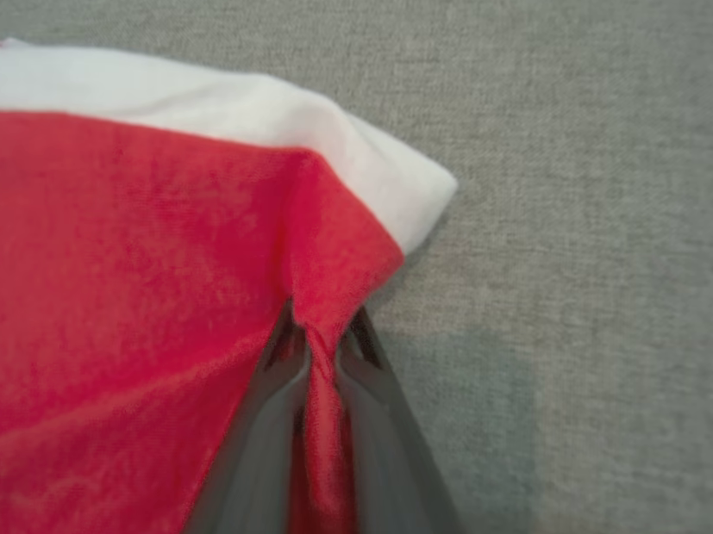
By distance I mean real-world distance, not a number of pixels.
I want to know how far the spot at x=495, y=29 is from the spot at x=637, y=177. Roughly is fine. 5 centimeters
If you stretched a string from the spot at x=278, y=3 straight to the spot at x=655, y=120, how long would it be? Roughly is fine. 10 centimeters
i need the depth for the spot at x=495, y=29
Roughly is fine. 12 centimeters
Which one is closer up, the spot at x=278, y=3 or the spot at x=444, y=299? the spot at x=444, y=299
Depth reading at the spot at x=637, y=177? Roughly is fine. 10 centimeters
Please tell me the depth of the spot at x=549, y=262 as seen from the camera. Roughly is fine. 10 centimeters
